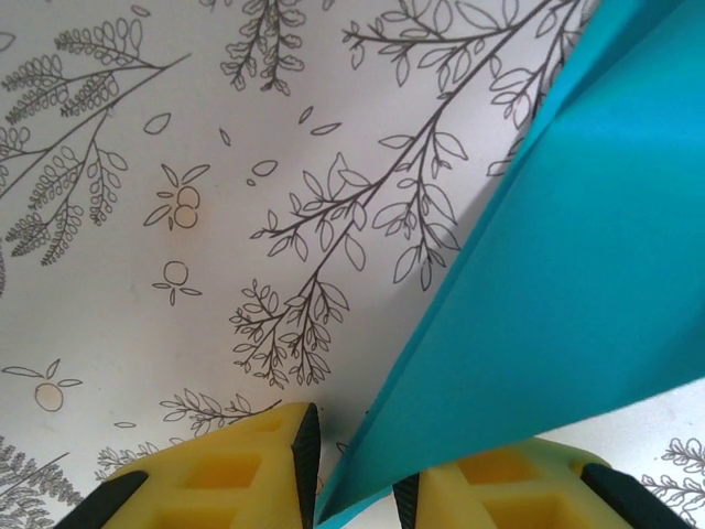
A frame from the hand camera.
(1) depth check: the spot at [421, 32] vs the spot at [154, 398], which is farther
Options: the spot at [421, 32] | the spot at [154, 398]
Solution: the spot at [154, 398]
(2) How much distance separates the camera from the spot at [666, 449]?
Options: 16 centimeters | 4 centimeters | 8 centimeters | 2 centimeters
Solution: 8 centimeters
(3) How far is the spot at [245, 482] from me, looking through this camera?
Options: 7 centimeters | 5 centimeters
Solution: 7 centimeters
(4) Tell me the distance from the camera to the spot at [485, 370].
Options: 49 centimeters | 26 centimeters | 7 centimeters | 14 centimeters
Solution: 7 centimeters
(5) From where this photo was taken, how far away is the spot at [572, 164]?
Options: 12 centimeters | 22 centimeters | 7 centimeters | 4 centimeters
Solution: 7 centimeters
(6) What's the depth to the spot at [445, 62]?
Options: 15 centimeters | 32 centimeters | 7 centimeters | 4 centimeters
Solution: 7 centimeters
(7) Can you measure the spot at [572, 164] to the spot at [154, 398]?
Options: 10 centimeters | 22 centimeters
Solution: 10 centimeters
